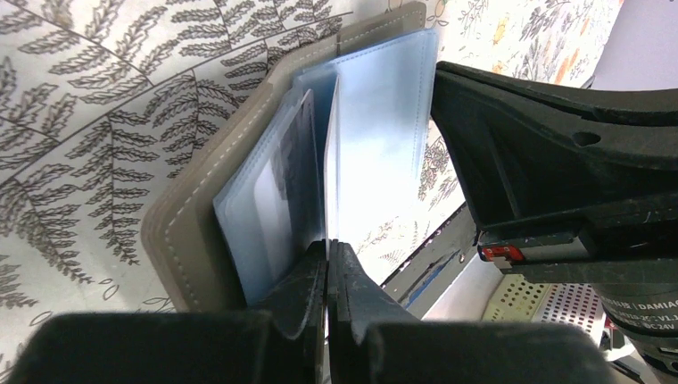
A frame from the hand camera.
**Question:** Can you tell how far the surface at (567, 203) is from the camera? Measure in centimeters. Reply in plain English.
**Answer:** In camera coordinates, the surface at (567, 203) has a depth of 15.3 centimeters.

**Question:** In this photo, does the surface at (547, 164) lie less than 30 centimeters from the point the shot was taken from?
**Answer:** yes

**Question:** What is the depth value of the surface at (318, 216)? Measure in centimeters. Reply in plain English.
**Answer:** The surface at (318, 216) appears at a camera distance of 14.9 centimeters.

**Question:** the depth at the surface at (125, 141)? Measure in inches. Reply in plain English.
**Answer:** The surface at (125, 141) sits 3.7 inches from the camera.

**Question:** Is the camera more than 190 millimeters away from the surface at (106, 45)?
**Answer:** no

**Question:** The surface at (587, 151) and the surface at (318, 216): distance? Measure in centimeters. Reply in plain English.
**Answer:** A straight line from the surface at (587, 151) to the surface at (318, 216) would be 9.8 centimeters long.

